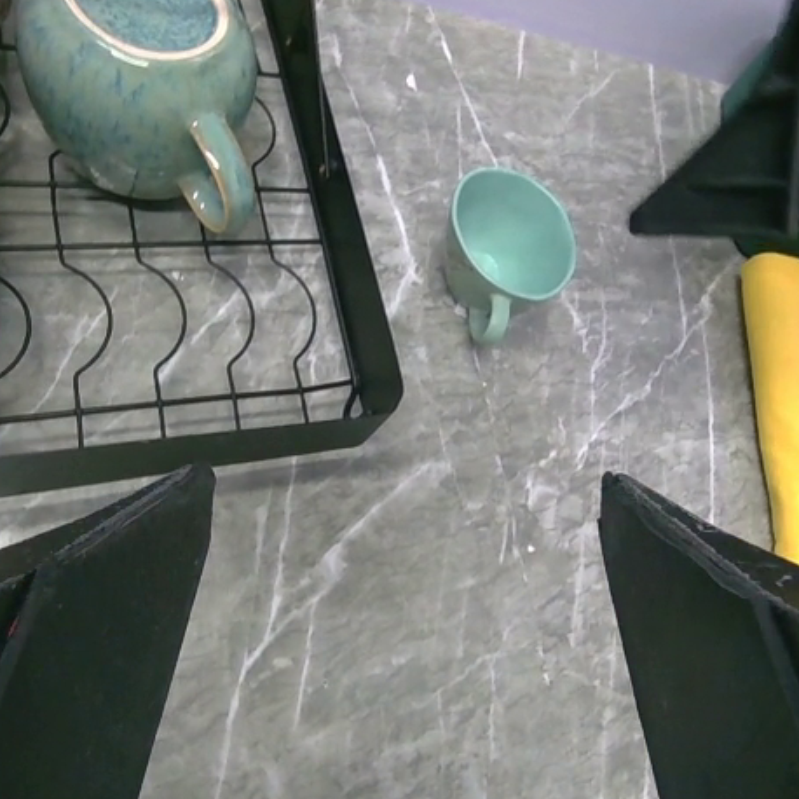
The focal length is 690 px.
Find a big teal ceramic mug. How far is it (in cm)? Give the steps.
Pixel: (138, 68)
Opposite edges: (34, 107), (250, 107)
Apparent size = 250 - 34 = 216 px
True size ≈ 9.8 cm
Depth = focal length · true size / apparent size = 690 · 9.8 / 216 = 31.3 cm
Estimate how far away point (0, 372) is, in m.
0.317
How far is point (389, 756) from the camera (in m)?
0.331
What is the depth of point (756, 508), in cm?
49.6
